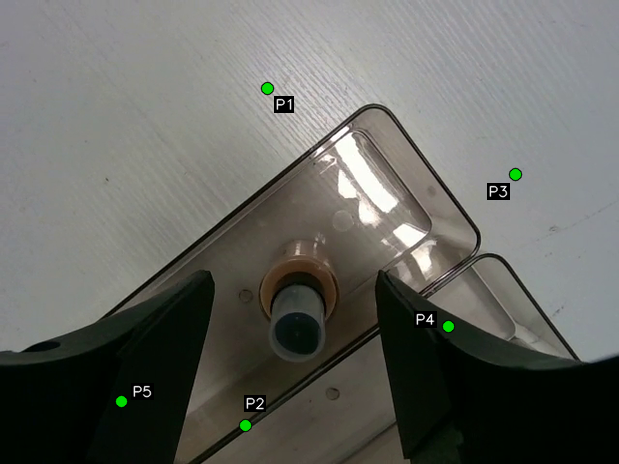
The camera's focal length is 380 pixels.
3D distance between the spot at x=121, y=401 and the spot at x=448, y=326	8 cm.
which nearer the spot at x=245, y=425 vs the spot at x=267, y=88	The spot at x=245, y=425.
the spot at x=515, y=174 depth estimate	21 cm.
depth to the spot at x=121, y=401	8 cm.
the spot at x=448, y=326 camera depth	9 cm.
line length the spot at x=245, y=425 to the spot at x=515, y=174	20 cm.
